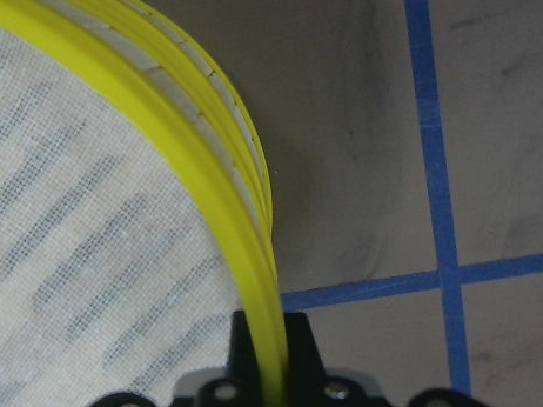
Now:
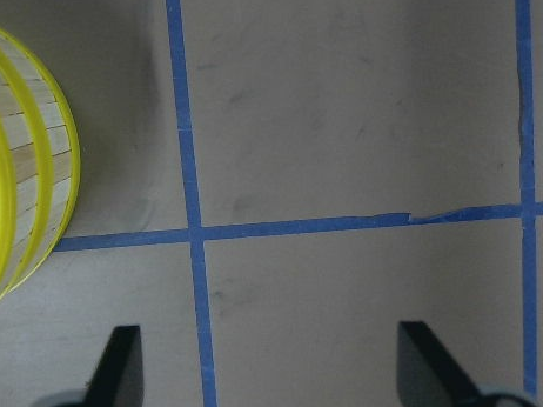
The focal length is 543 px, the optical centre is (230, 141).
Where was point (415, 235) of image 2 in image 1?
out of view
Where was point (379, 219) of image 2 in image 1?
out of view
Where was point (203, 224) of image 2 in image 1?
[461, 261]
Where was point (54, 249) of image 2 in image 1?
hidden
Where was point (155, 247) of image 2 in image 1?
[389, 300]
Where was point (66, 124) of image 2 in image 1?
[253, 136]
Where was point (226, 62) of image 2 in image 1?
[496, 13]
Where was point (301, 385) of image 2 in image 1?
out of view
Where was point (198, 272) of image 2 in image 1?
[453, 328]
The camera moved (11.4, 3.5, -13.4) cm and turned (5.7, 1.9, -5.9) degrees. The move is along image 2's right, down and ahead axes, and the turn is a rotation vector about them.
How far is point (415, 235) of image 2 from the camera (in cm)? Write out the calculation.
Match in image 1: out of view, so can't triangulate
Estimated depth ~ 38.7 cm
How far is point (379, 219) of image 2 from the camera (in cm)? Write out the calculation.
Match in image 1: out of view, so can't triangulate
Estimated depth ~ 38.7 cm
